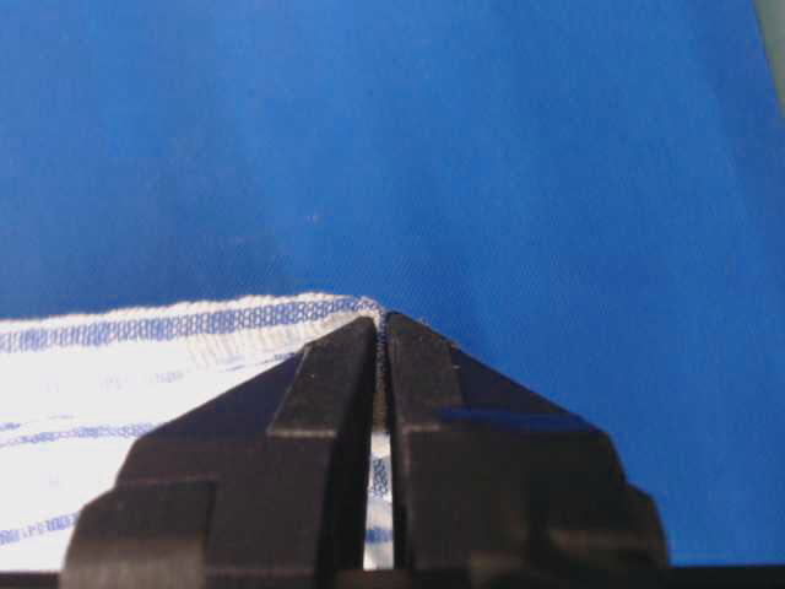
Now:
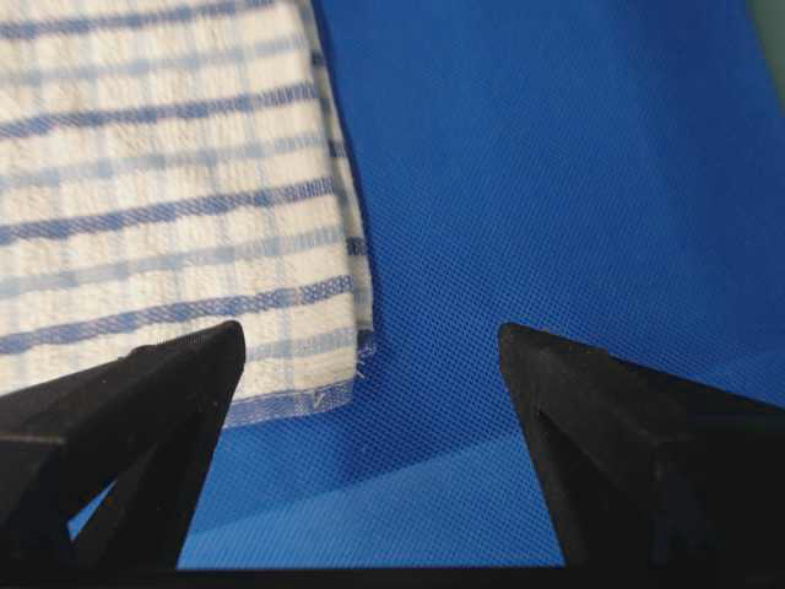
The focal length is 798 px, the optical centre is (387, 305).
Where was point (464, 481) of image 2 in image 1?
out of view
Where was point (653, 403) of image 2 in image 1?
on the gripper
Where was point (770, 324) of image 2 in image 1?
out of view
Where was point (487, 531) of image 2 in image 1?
out of view
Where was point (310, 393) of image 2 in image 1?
out of view
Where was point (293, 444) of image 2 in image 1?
out of view
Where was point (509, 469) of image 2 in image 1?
out of view
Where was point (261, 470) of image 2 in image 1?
out of view
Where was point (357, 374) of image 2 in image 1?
out of view
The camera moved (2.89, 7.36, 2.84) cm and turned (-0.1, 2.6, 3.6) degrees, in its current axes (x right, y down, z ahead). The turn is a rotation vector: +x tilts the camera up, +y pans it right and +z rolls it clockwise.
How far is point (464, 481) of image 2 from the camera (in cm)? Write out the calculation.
Match in image 1: out of view, so can't triangulate
Depth by eye ≈ 21.8 cm
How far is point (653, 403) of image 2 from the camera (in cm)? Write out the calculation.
Match in image 1: it moves with the camera, so can't triangulate
Depth by eye ≈ 9.8 cm
